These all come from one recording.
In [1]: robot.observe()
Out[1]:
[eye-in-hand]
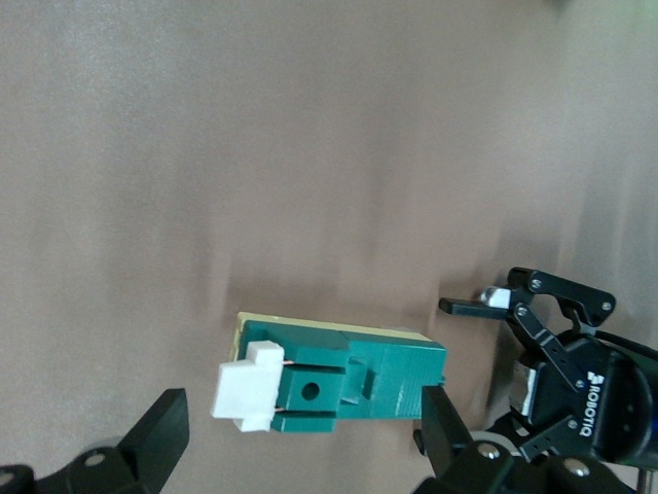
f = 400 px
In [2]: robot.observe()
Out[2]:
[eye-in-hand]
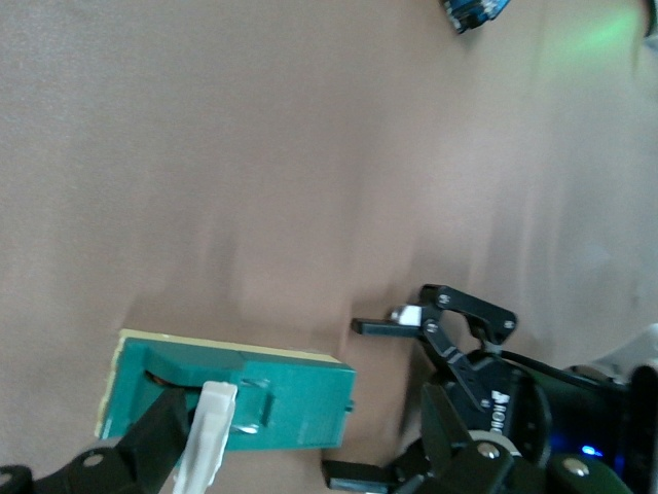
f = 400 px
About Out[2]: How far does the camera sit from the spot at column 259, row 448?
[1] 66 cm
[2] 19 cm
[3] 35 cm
[2] 19 cm
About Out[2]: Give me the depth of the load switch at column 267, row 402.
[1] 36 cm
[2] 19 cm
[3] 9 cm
[2] 19 cm
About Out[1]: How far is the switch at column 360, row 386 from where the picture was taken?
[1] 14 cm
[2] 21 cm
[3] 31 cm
[2] 21 cm
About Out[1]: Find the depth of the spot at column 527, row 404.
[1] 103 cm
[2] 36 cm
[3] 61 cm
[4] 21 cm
[4] 21 cm
